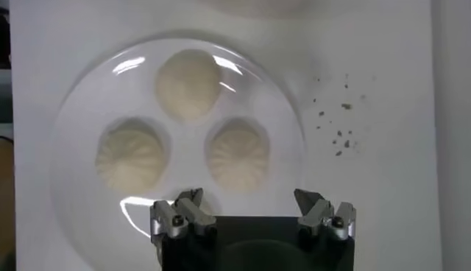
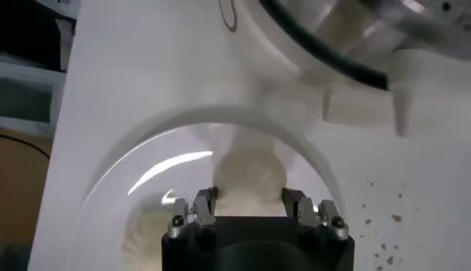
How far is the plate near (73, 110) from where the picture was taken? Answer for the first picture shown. Maybe 283 mm.
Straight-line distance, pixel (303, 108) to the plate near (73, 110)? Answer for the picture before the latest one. roughly 292 mm
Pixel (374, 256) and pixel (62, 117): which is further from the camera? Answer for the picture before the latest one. Pixel (374, 256) sits farther back.
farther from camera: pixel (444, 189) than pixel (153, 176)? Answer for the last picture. Yes
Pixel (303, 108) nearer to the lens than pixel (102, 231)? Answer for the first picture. No
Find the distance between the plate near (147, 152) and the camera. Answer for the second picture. 268 mm from the camera.
